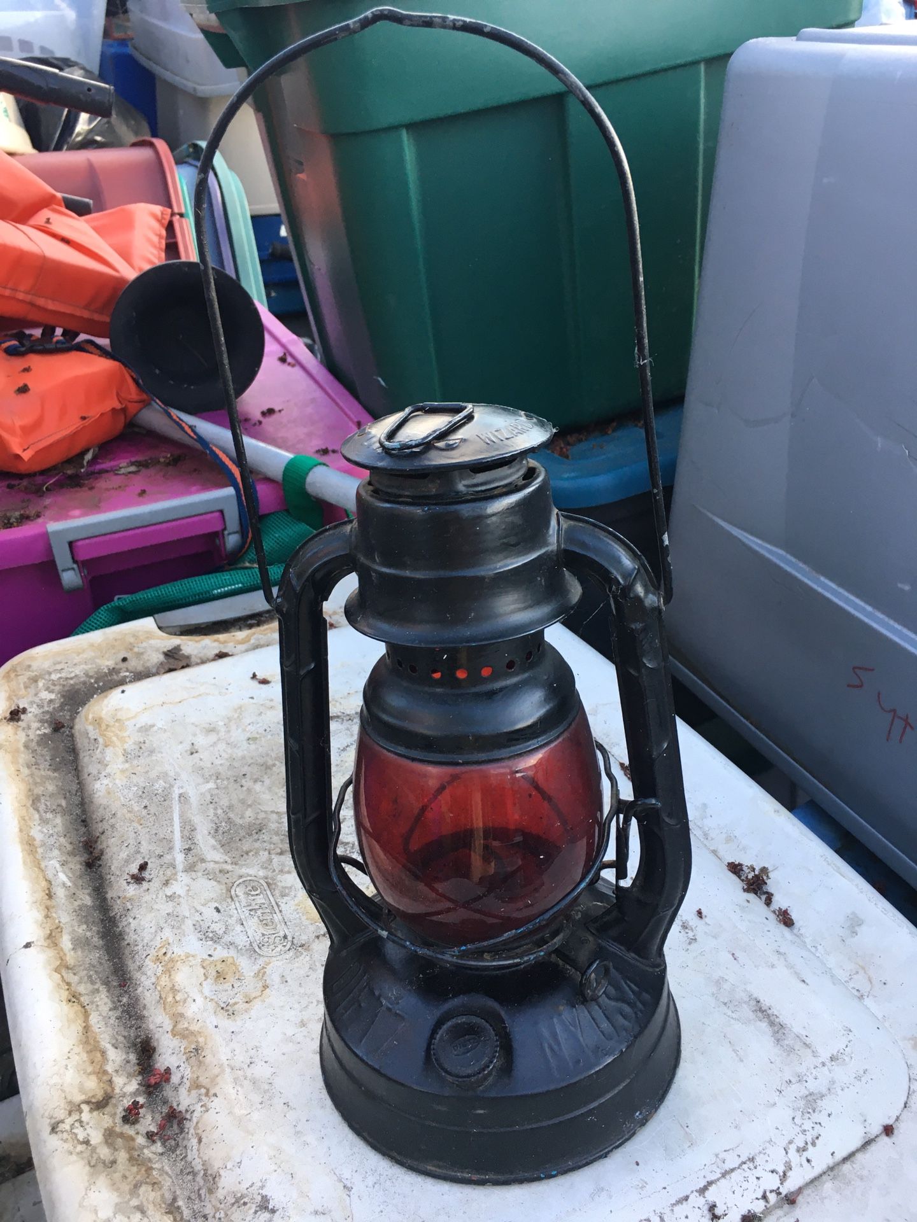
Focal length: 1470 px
I'm curious how long the lantern cap @ (446, 438) is.
(A) 0.179 metres
(B) 0.080 metres
(C) 0.120 metres
B
Okay, and how long is the plastic latch @ (141, 519)?
(A) 0.134 metres
(B) 0.274 metres
A
Let's figure out how wide the red glass globe @ (478, 834) is.
(A) 0.215 metres
(B) 0.099 metres
B
What is the maximum extent of the lantern fuel tank base @ (497, 1058)?
(A) 0.298 metres
(B) 0.080 metres
(C) 0.154 metres
(D) 0.041 metres
C
Quick one: the plastic latch @ (141, 519) or the lantern cap @ (446, 438), which is farther out from the camera?
(A) the lantern cap
(B) the plastic latch
B
